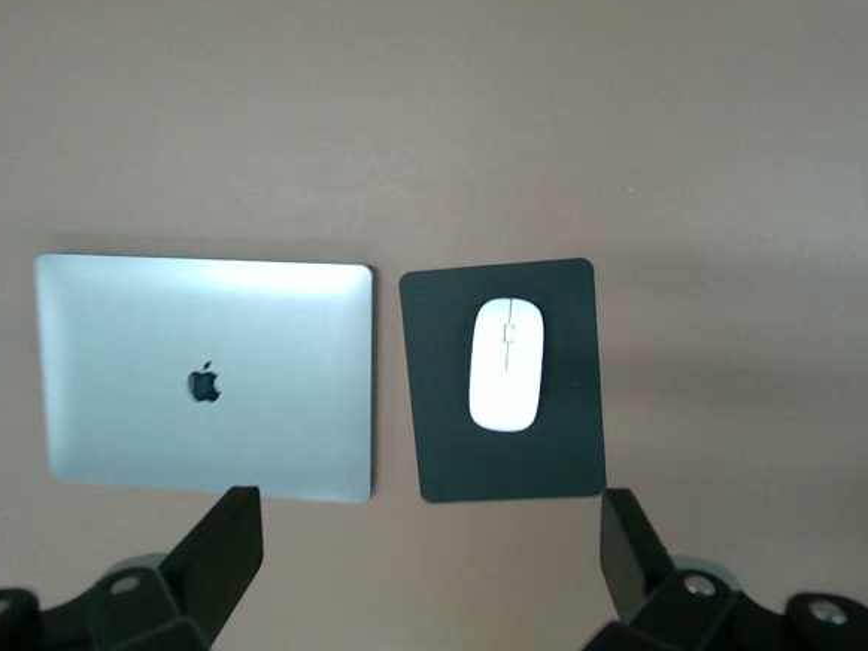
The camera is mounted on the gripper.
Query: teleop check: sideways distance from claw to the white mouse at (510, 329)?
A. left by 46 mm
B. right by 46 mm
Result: B. right by 46 mm
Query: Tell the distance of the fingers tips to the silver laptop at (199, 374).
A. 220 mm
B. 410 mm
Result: B. 410 mm
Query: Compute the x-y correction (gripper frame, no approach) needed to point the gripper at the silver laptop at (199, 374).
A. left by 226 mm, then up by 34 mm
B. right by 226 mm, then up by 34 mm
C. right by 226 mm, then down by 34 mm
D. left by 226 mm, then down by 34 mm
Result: D. left by 226 mm, then down by 34 mm
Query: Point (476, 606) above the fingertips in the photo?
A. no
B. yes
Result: A. no
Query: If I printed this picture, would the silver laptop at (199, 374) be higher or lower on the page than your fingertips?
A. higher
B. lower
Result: A. higher
